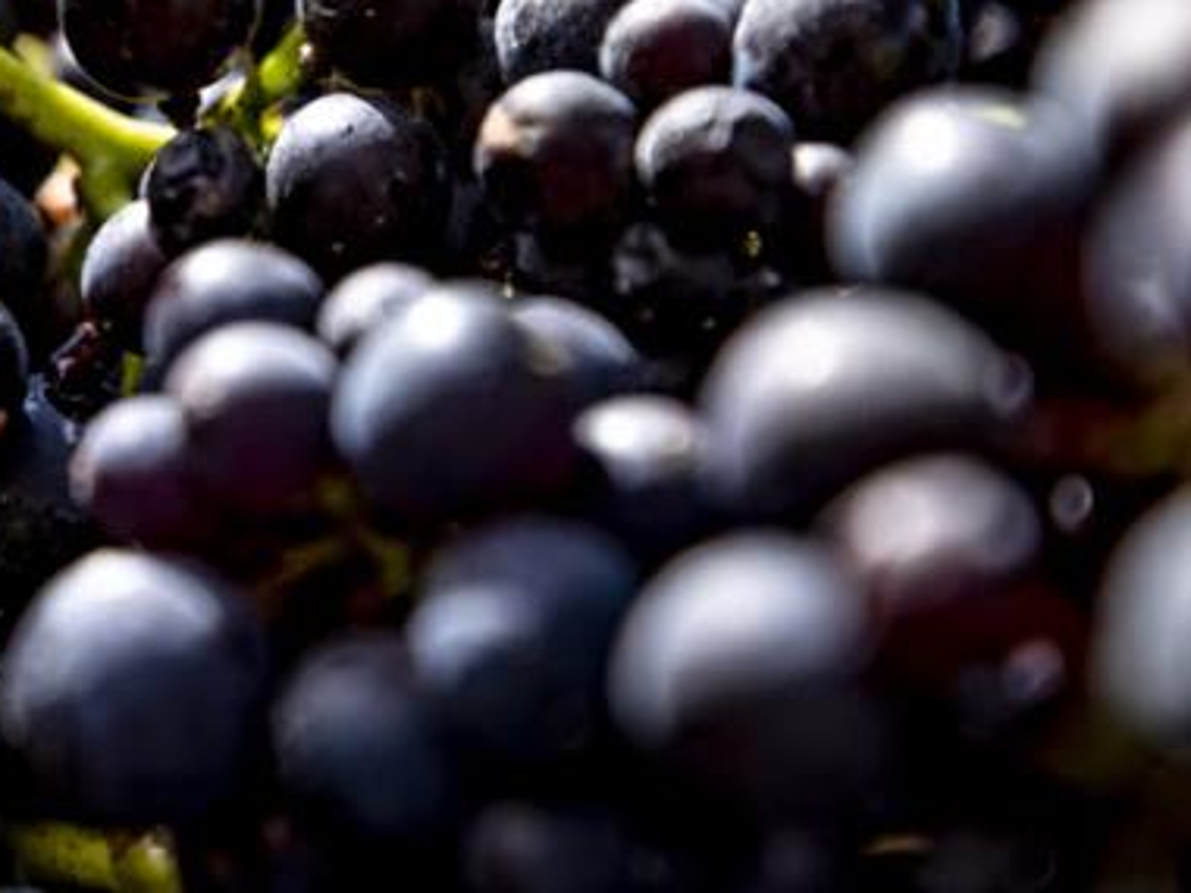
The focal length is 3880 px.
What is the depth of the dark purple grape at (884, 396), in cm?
23.7
